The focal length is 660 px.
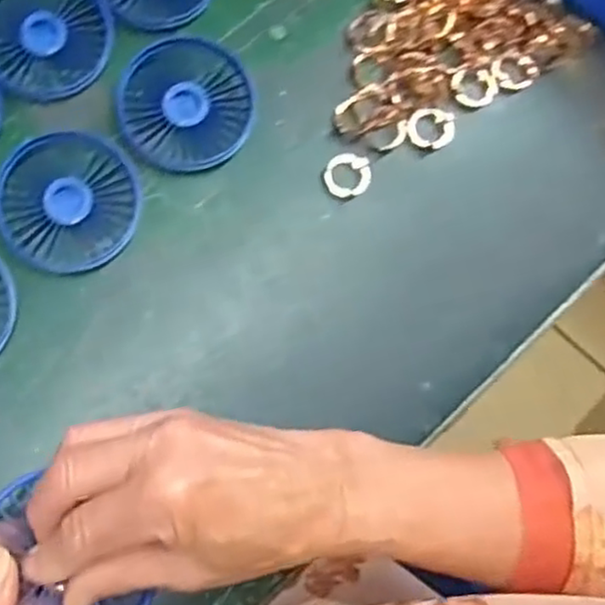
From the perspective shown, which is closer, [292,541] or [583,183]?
[292,541]

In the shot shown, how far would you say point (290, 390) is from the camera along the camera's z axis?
40.8 centimetres

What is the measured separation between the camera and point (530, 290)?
0.463 meters

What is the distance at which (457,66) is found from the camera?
18.90 inches

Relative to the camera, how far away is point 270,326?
411mm

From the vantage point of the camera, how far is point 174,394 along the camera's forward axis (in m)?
0.384

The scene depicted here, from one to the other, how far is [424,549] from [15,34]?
37.5 cm

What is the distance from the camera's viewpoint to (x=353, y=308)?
0.429 meters

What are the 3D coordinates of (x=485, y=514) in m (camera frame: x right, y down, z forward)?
(0.073, 0.091, 0.311)

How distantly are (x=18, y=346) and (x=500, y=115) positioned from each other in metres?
0.350

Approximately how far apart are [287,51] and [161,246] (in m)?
0.164

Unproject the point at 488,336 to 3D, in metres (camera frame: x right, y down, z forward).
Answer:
(0.106, 0.020, 0.446)

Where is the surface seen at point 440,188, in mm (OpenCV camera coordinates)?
(82, -75, 461)

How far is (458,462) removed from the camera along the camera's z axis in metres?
0.324

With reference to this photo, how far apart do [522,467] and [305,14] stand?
0.321m

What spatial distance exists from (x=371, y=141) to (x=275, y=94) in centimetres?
7.0

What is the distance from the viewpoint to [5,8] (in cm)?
39.0

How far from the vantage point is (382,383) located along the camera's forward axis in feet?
1.386

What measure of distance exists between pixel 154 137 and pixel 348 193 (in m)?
0.130
